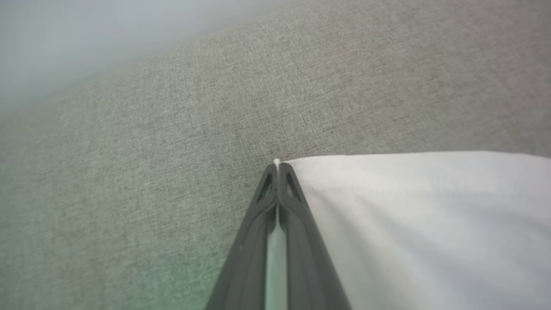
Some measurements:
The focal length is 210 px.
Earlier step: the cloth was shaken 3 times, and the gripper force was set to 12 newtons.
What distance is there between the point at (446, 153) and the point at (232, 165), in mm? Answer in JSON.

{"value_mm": 96}

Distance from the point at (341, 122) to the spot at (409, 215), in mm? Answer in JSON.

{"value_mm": 49}

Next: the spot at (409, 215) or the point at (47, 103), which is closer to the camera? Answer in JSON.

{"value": "spot at (409, 215)"}

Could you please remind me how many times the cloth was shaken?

3 times.

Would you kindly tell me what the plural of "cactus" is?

Cacti or cactuses.

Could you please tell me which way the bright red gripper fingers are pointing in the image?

They're dark grey, not red, and point upward.

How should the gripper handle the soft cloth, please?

Pinch an edge and lift gently.

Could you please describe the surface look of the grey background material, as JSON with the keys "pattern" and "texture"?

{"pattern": "plain, finely speckled", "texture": "woven"}

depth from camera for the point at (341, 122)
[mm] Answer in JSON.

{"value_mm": 96}

